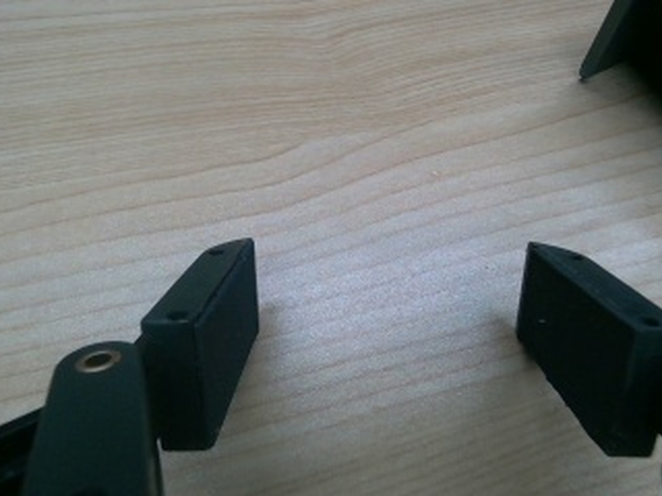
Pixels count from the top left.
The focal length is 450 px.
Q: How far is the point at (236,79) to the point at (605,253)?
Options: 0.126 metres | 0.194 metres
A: 0.126 metres
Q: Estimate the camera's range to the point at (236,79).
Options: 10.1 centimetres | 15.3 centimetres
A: 15.3 centimetres
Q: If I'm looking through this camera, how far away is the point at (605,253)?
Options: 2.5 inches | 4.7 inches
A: 4.7 inches
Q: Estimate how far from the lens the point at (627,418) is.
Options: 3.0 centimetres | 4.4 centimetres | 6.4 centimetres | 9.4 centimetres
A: 6.4 centimetres
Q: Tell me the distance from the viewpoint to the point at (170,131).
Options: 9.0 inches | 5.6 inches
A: 5.6 inches
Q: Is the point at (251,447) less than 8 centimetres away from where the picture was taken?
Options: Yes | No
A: No
